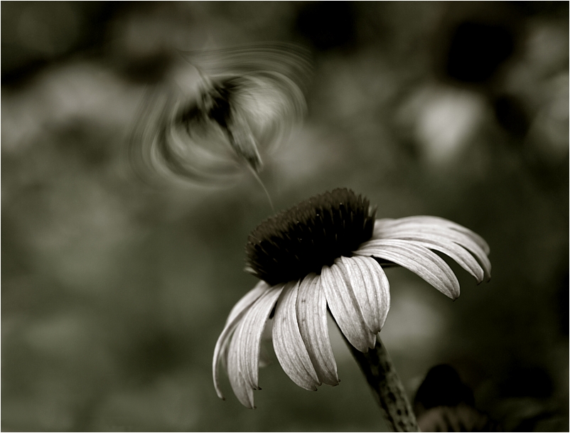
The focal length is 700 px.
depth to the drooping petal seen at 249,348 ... 15.7 cm
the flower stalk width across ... 0.7 cm
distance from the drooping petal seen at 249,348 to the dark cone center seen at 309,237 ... 3.1 cm
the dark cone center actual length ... 3.4 cm
